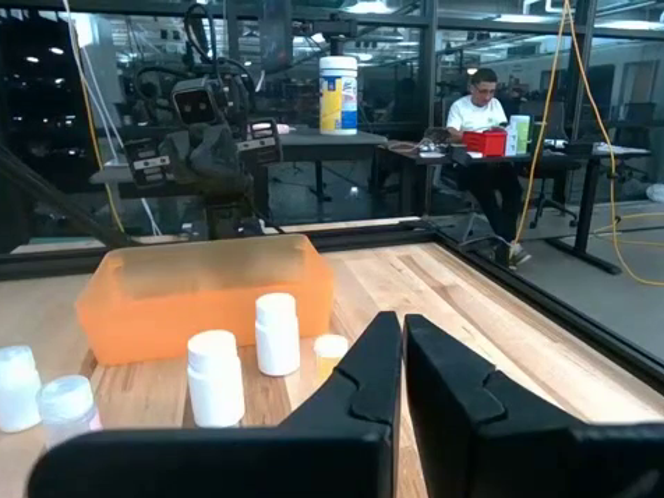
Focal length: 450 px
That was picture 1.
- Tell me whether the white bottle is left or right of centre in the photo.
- left
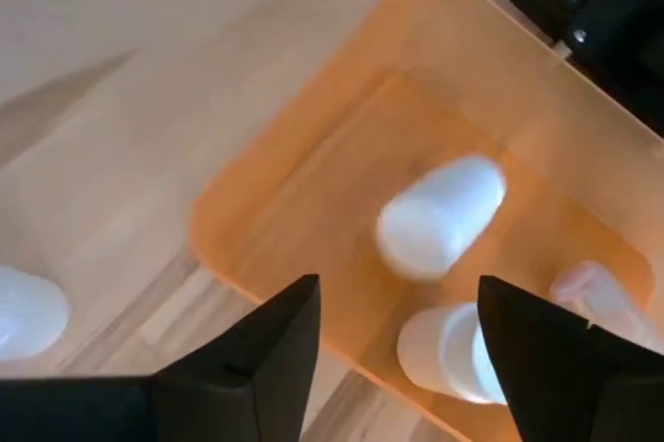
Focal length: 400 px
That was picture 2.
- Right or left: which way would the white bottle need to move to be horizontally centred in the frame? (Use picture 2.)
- right
